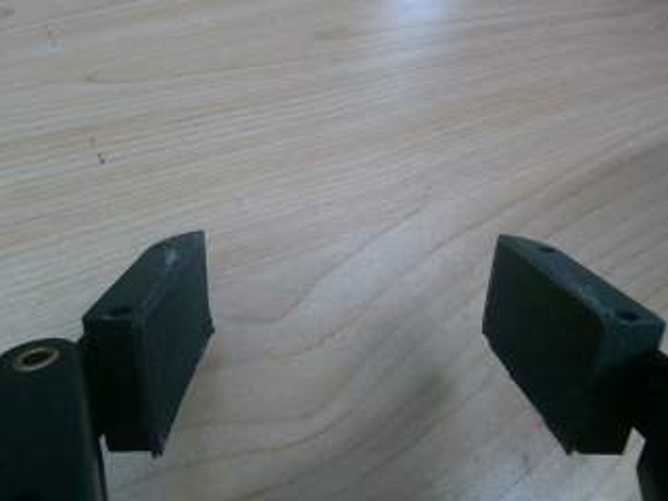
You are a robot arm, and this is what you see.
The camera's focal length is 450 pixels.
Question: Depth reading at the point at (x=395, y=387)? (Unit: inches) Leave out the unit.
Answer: 4.4

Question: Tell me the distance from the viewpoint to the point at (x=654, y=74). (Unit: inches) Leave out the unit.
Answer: 8.3

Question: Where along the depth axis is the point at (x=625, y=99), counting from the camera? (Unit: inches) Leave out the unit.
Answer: 7.7

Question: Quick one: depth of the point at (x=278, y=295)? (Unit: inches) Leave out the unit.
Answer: 4.8

